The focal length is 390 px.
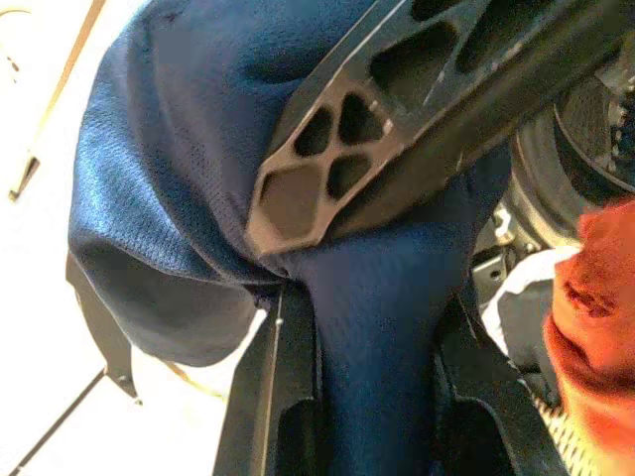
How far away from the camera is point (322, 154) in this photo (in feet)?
0.231

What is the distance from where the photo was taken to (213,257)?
0.091 metres

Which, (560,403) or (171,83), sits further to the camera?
(560,403)

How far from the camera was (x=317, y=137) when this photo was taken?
0.230 ft

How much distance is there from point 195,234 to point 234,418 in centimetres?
4.2

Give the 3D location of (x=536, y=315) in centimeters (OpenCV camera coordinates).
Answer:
(17.4, 5.9, 30.5)

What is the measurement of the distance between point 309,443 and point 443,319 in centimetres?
3.6

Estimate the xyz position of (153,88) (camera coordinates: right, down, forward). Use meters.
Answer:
(-0.035, -0.033, 0.084)

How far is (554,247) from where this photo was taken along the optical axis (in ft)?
1.238

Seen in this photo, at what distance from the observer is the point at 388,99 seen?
0.064 meters

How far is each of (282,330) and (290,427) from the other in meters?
0.020

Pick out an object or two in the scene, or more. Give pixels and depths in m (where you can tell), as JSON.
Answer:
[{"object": "navy cloth", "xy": [377, 327], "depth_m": 0.073}, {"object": "coral-red garment", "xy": [595, 327]}]

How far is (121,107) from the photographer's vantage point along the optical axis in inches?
3.46

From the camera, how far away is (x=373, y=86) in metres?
0.065

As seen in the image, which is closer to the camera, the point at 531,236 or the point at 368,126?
the point at 368,126

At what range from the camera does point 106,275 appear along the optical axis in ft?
0.359

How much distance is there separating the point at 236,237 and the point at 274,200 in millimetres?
15

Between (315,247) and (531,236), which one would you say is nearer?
(315,247)
